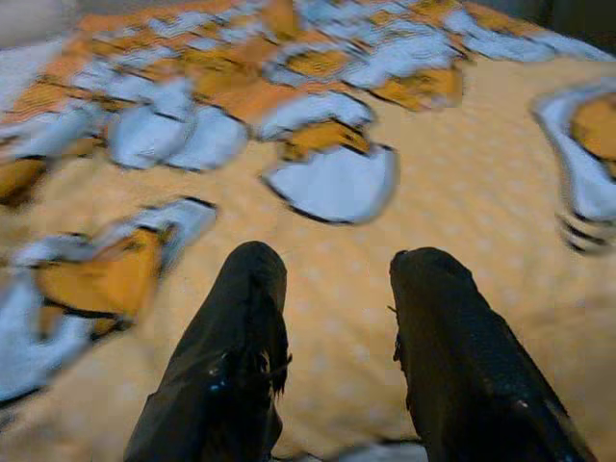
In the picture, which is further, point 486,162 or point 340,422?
point 486,162

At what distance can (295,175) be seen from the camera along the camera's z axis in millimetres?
380

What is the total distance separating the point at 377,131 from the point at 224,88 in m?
0.26

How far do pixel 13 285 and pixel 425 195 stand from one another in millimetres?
316

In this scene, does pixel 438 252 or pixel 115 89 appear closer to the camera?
pixel 438 252

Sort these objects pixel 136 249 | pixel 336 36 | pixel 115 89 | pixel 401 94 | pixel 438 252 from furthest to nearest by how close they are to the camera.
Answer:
pixel 336 36 → pixel 115 89 → pixel 401 94 → pixel 136 249 → pixel 438 252

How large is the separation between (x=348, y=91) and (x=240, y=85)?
166mm

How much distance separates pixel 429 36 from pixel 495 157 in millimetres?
374

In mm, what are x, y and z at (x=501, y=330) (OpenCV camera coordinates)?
(34, 18, 68)

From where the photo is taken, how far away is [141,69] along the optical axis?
0.69 meters

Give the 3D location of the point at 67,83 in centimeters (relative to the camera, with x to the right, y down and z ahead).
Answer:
(-42.3, -25.6, 68.6)

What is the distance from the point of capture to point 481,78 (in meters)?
0.49

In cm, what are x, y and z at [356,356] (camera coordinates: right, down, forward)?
(3.3, 8.7, 26.1)

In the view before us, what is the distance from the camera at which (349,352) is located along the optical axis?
26.2 cm

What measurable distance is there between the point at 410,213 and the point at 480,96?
8.80 inches

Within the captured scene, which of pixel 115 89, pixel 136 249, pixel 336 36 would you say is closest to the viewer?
pixel 136 249

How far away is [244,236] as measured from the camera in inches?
12.80

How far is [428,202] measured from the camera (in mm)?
336

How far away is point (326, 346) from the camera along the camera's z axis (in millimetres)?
264

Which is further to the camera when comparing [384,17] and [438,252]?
[384,17]

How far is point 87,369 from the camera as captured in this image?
23.3 cm

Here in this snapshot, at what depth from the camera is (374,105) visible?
47.0 centimetres

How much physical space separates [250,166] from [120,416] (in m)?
0.25
